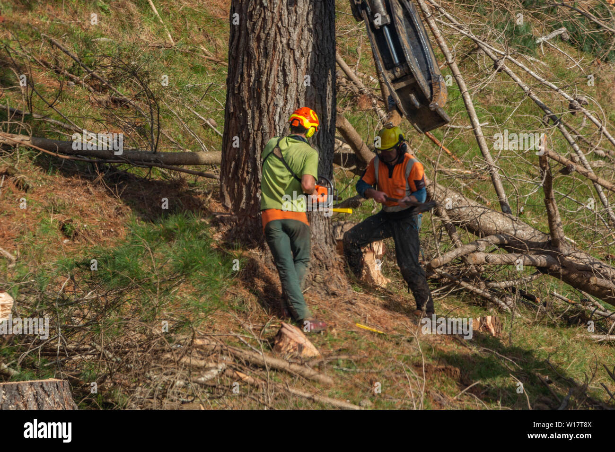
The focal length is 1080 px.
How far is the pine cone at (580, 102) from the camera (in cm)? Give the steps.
Edge pixels: (569, 112), (586, 98)
Physical size ≈ 29.4 cm
Size in pixels = sqrt((586 - 569)^2 + (112 - 98)^2) = 22 px
Depth = focal length * physical size / size in pixels = 1080 * 29.4 / 22 = 1443.3 cm
